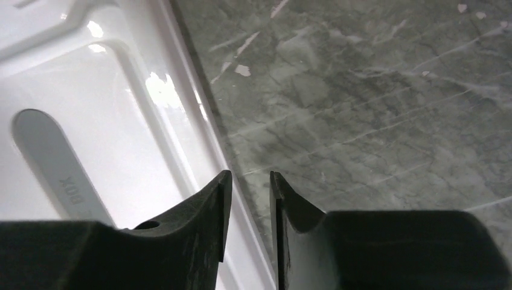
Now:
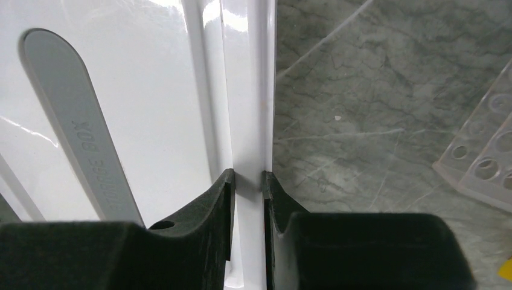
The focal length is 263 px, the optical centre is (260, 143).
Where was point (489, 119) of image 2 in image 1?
out of view
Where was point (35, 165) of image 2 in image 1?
hidden
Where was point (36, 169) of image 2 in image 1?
hidden
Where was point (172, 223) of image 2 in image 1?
on the gripper
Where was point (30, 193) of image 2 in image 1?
hidden
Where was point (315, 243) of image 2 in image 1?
on the gripper
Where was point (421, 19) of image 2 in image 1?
out of view
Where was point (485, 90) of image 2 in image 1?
out of view
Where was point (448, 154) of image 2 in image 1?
out of view
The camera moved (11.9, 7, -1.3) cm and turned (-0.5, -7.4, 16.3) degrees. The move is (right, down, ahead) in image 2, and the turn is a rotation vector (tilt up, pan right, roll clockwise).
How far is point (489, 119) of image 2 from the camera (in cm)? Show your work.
Same point in image 1: out of view, so can't triangulate
Depth by eye ≈ 17.4 cm
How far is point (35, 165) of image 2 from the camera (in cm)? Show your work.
Same point in image 1: hidden, so can't triangulate
Depth by eye ≈ 20.1 cm
